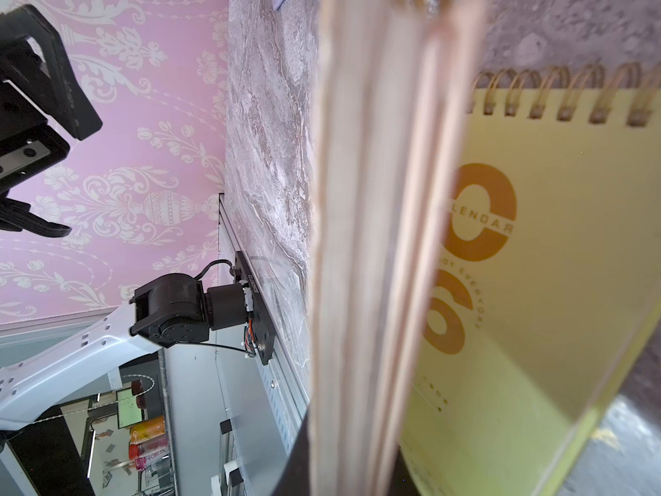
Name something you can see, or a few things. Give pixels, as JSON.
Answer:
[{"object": "peach-pink calendar", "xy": [357, 257]}]

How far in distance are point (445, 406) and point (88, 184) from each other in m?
0.694

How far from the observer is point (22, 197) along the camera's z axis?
519mm

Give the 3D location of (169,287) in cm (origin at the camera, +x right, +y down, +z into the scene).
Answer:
(-22.2, 5.0, 39.4)

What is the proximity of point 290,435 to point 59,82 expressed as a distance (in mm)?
223

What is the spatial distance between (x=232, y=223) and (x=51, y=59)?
1.395 feet

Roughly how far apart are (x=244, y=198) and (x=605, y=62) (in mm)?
459

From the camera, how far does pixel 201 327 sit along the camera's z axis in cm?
39.9

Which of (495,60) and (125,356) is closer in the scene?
(495,60)

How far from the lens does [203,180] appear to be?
0.644 meters

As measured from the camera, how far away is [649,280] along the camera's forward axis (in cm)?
7.2

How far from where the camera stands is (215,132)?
605 mm

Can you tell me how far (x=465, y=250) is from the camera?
4.57 inches

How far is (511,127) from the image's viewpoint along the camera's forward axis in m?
0.096

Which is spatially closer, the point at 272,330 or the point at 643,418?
the point at 643,418

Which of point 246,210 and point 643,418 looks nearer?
point 643,418

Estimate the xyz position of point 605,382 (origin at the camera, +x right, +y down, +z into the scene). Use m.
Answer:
(0.084, 0.038, 0.082)

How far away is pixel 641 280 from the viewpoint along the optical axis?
0.239 feet
